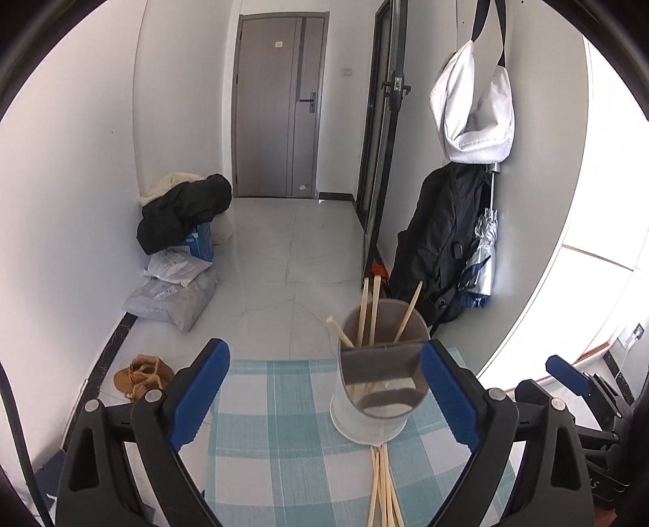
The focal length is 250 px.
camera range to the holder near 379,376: 29.5 cm
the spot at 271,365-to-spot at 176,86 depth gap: 59.3 cm
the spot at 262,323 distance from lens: 105.3 cm
